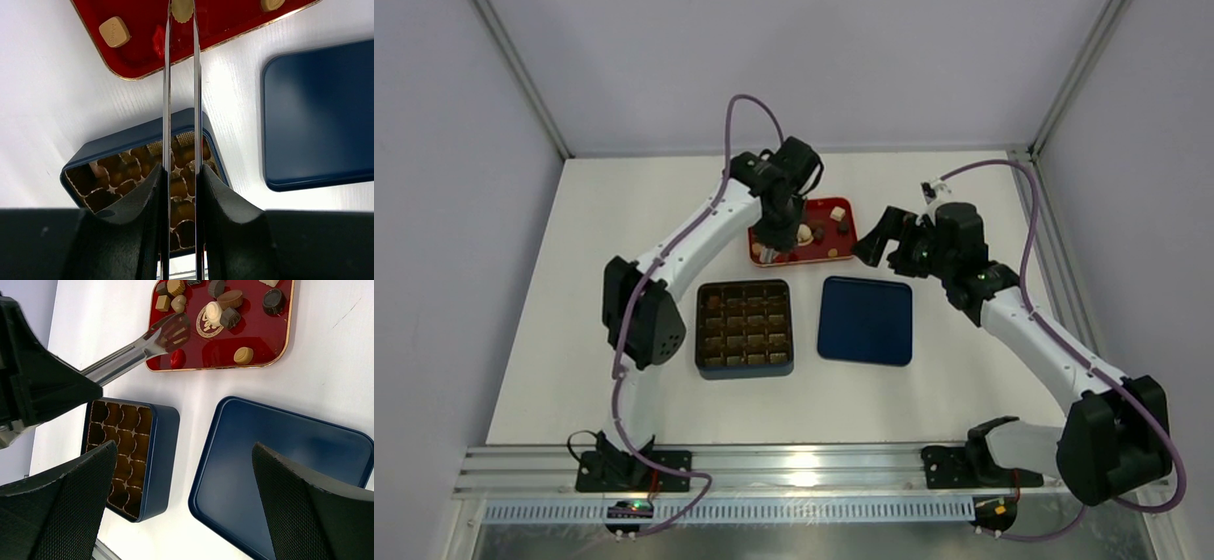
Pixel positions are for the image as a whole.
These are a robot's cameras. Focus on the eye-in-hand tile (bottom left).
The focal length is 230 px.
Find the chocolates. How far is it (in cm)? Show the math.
Position in the image: (243, 355)
Opposite edges: (233, 355), (253, 355)
Size in pixels = 253 - 233 = 20 px
True size ≈ 2.5 cm
Depth = focal length × true size / size in pixels = 230 × 2.5 / 20 = 28.8 cm
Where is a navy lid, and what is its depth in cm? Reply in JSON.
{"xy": [257, 428], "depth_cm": 29.7}
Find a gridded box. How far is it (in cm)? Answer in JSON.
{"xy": [161, 467], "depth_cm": 35.1}
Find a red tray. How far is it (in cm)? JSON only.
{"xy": [198, 352], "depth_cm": 35.8}
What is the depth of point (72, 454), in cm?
57.1
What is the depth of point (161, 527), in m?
0.384
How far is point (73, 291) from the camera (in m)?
0.622
